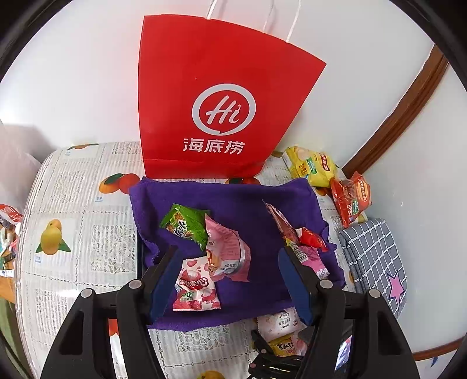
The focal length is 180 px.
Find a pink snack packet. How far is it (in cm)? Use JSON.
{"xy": [229, 257], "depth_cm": 21.6}
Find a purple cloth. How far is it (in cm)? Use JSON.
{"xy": [237, 207], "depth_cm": 31.7}
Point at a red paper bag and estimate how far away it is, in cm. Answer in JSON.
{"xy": [222, 90], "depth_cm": 18.4}
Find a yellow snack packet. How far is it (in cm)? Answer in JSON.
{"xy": [313, 166], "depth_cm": 39.2}
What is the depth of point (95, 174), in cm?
27.3
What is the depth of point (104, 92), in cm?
22.3
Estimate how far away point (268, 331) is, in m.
0.20
